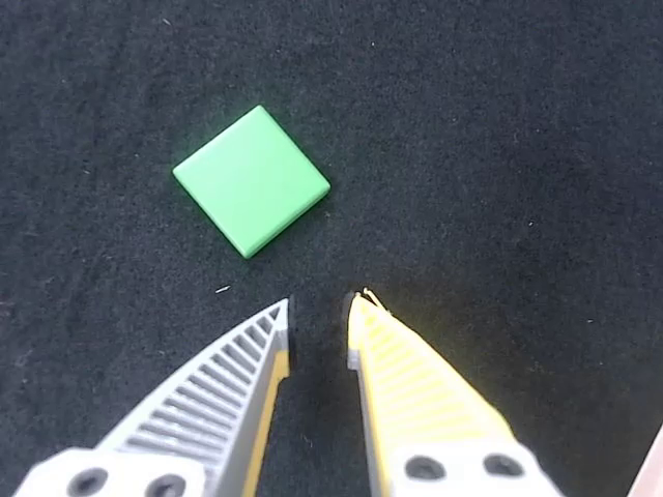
the black cloth at pixel 540,154 observed depth	6.2 inches
the green square at pixel 253,178 observed depth	5.5 inches
estimated width of the green square at pixel 253,178	1.3 inches
